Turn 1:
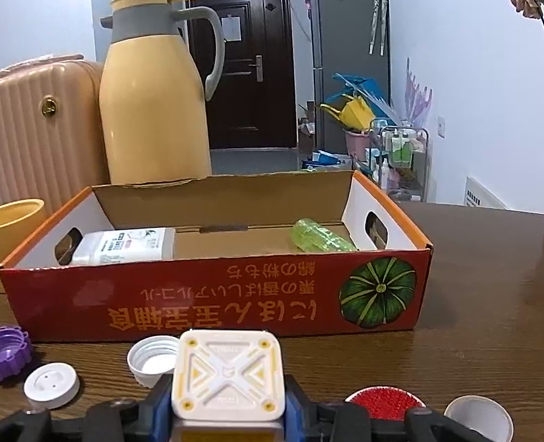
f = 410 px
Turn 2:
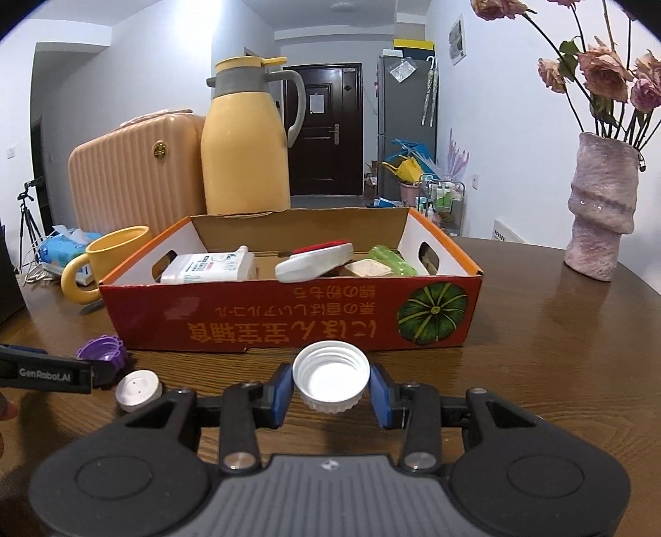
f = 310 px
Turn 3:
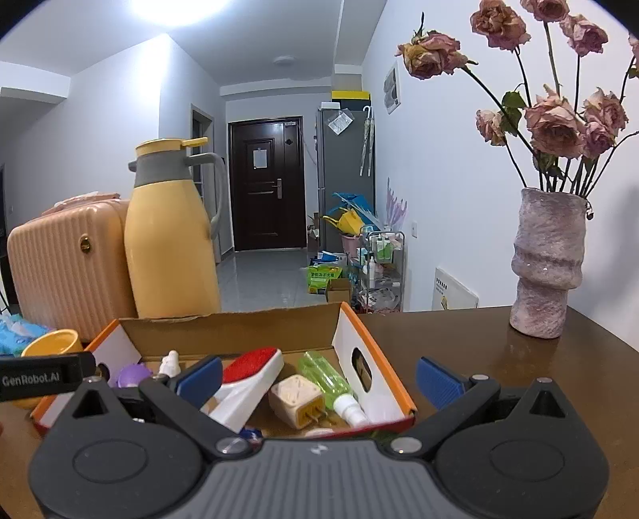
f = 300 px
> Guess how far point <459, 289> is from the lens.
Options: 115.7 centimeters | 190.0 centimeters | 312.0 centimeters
115.7 centimeters
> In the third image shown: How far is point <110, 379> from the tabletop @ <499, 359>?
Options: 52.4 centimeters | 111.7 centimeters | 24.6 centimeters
52.4 centimeters
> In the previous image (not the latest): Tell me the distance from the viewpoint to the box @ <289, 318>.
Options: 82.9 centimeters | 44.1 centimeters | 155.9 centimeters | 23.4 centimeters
23.4 centimeters
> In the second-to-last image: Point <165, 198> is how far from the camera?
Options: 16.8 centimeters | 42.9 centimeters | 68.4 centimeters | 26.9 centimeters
42.9 centimeters
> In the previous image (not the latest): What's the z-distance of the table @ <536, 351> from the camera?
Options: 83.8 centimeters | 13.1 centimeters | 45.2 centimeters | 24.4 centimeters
24.4 centimeters
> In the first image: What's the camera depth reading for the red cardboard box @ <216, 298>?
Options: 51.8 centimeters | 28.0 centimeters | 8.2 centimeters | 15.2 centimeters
28.0 centimeters
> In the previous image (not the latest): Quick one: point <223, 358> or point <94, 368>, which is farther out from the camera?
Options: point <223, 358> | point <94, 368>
point <223, 358>
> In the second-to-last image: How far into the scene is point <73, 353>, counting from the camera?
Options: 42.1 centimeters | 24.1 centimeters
24.1 centimeters
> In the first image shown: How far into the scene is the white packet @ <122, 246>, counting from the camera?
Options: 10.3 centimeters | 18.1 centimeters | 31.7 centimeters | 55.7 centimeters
31.7 centimeters
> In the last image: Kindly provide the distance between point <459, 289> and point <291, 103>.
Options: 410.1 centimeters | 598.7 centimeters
410.1 centimeters
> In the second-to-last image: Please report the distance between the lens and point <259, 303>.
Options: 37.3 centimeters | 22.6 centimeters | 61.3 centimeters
22.6 centimeters
